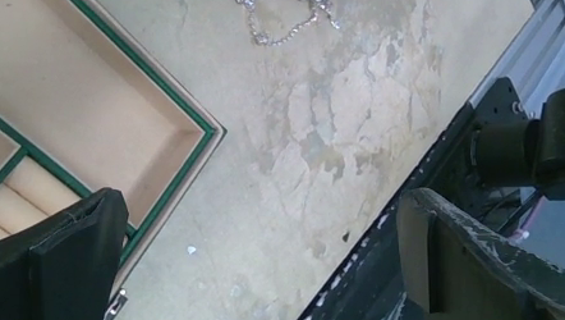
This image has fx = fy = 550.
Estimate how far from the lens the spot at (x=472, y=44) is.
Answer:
22.2 inches
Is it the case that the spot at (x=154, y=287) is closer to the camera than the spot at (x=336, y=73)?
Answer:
yes
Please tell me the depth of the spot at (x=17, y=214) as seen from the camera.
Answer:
9.3 inches
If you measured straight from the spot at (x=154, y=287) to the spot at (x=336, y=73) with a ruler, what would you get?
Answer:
8.4 inches
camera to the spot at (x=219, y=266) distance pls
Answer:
14.3 inches
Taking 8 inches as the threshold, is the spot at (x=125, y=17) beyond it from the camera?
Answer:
yes
